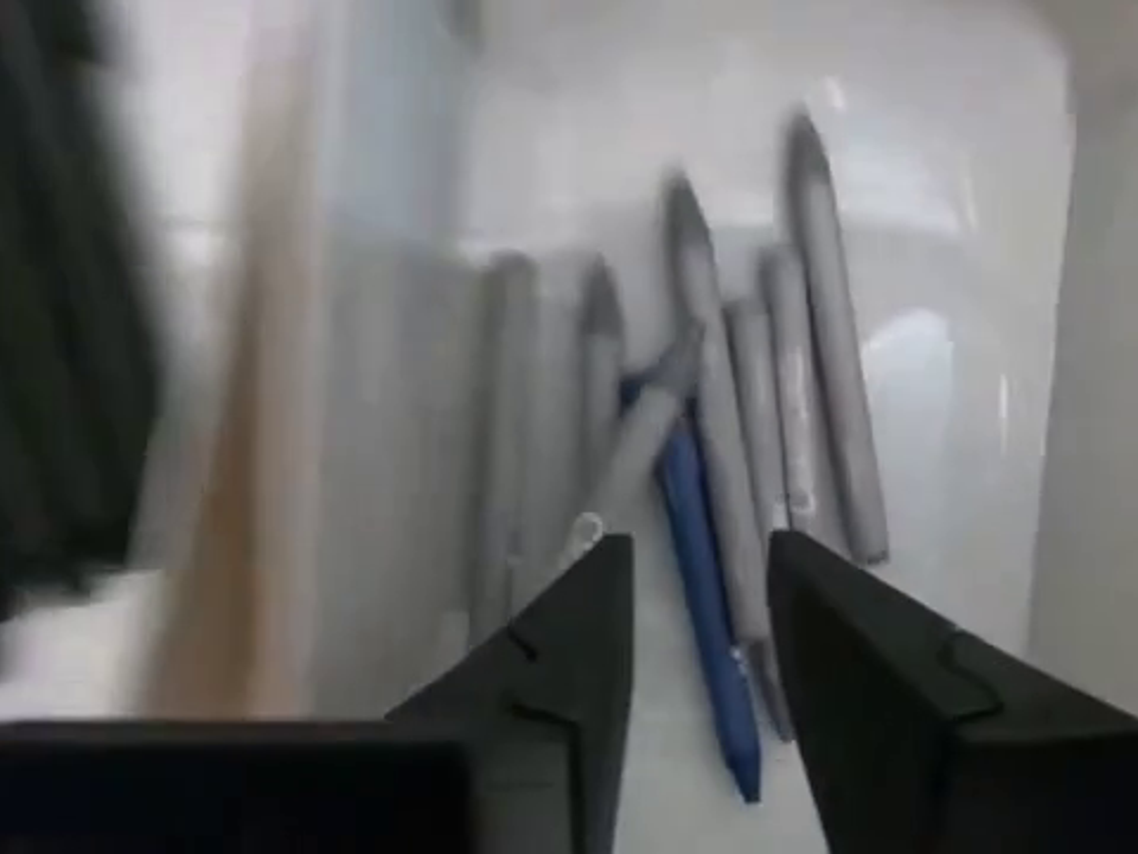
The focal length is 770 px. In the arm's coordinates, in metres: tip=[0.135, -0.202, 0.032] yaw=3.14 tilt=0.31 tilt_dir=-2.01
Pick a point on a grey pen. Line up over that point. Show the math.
Grey pen: pixel (807, 174)
Spot straight below the gripper: (649, 508)
Error right in the picture ~ 0.032 m
Error up in the picture ~ 0.066 m
Picture right, in the arm's axes = (cos(yaw), sin(yaw)) = (cos(3.14), sin(3.14)) = (-1.000, 0.002)
Picture up, in the arm's axes = (-sin(yaw), cos(yaw)) = (-0.002, -1.000)
Move = error right * picture right + error up * picture up = 0.032 * (-1.000, 0.002) + 0.066 * (-0.002, -1.000) = (-0.032, -0.066) m
New position = tip + move = (0.135, -0.202) + (-0.032, -0.066) = (0.103, -0.268) m
Distance to move = sqrt((-0.032)**2 + (-0.066)**2) = 0.073 m
Lined up before the move (within 0.02 m)? 0.073 >= 0.02, so no
